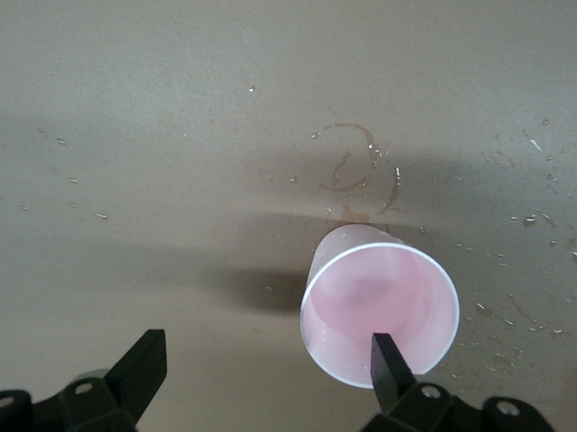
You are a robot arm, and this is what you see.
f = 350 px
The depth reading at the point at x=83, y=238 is two hundred forty-nine millimetres.
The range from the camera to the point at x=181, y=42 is two hundred nineteen millimetres.
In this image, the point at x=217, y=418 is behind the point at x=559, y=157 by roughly fifty-one millimetres.
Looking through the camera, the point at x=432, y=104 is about two hundred twenty-four millimetres away.
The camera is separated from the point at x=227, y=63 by two hundred twenty-one millimetres.
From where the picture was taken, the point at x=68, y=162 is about two hundred thirty-seven millimetres away.
